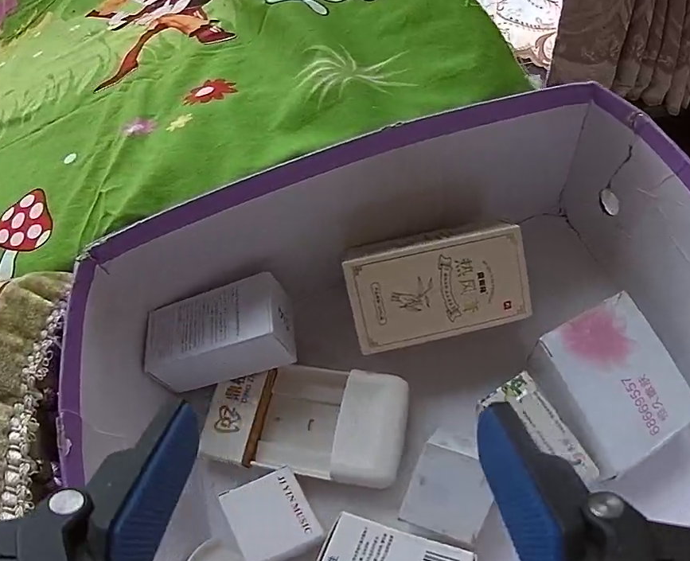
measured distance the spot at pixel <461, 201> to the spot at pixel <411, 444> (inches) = 6
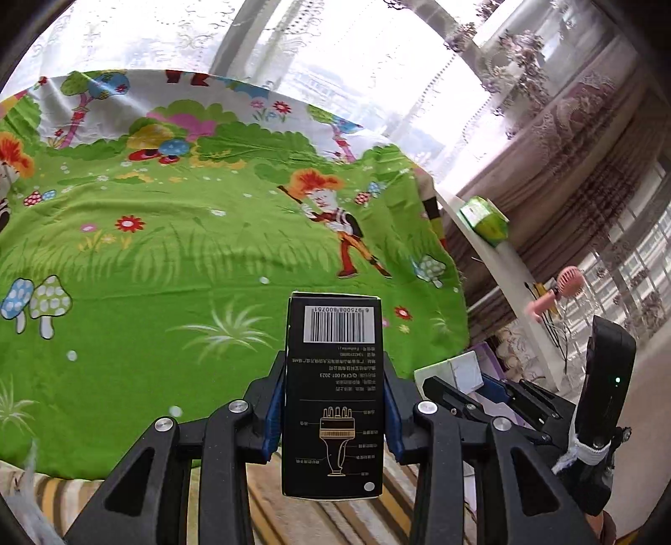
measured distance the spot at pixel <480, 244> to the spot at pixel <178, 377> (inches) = 27
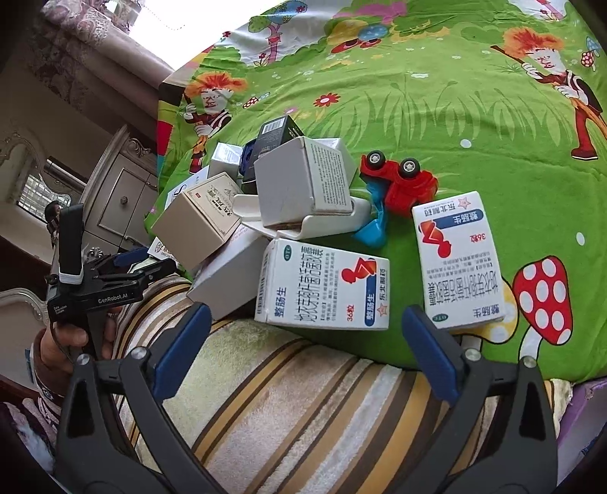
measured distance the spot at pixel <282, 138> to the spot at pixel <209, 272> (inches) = 6
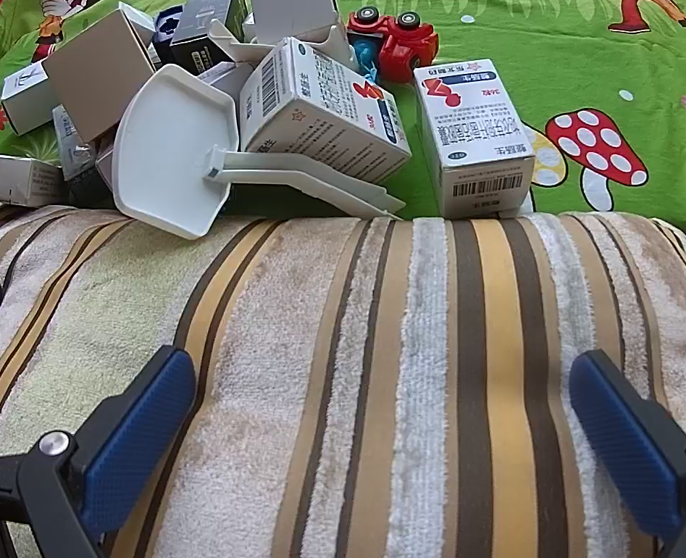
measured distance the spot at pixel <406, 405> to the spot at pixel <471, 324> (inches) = 1
